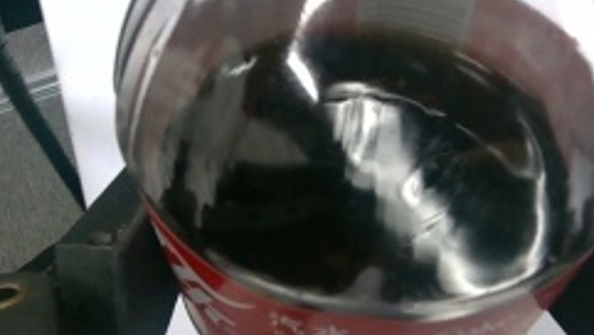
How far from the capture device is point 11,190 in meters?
1.338

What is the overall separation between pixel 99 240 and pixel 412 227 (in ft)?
0.133

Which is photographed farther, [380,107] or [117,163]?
[117,163]

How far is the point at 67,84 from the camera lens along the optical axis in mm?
293

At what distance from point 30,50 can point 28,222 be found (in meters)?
0.497

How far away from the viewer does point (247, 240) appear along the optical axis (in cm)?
5.9

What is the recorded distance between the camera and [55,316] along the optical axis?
64mm

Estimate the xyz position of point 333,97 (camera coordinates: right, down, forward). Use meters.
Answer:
(0.004, -0.008, 0.060)

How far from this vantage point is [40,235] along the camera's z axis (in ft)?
4.096

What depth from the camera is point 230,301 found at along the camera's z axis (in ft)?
0.203

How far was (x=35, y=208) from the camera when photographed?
4.243ft

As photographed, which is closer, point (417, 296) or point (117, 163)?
point (417, 296)

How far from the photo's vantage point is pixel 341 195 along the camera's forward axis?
0.192 feet

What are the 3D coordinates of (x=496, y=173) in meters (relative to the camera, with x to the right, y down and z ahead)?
(0.022, 0.001, 0.059)

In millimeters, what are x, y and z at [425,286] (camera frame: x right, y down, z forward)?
(14, 13, 57)

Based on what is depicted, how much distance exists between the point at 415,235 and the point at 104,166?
22.2 cm

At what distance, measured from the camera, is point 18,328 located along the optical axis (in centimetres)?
6.2

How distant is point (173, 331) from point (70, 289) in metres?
0.135
